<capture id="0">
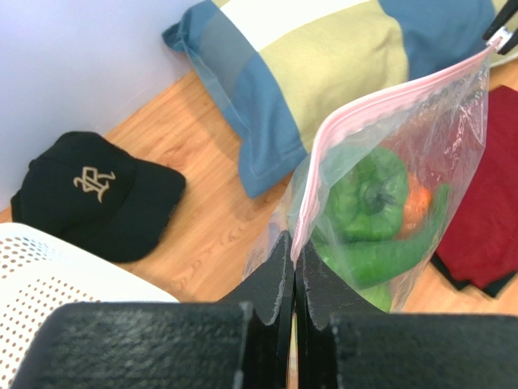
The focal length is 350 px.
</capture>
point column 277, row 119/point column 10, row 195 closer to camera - point column 277, row 119
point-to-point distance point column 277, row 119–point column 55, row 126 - 368mm
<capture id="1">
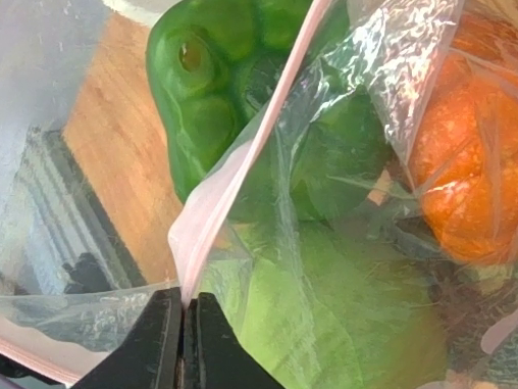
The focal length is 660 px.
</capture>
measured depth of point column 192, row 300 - 133mm
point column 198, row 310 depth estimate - 124mm
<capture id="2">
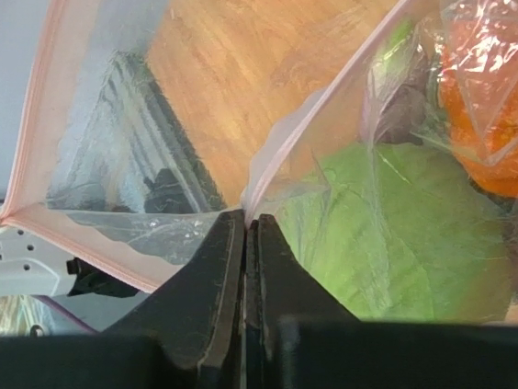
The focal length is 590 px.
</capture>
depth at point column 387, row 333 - 34mm
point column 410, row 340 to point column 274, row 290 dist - 60mm
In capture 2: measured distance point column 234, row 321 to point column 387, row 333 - 53mm
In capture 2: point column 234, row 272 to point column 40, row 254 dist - 475mm
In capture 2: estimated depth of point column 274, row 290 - 93mm
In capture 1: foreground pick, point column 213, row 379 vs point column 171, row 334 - point column 213, row 379
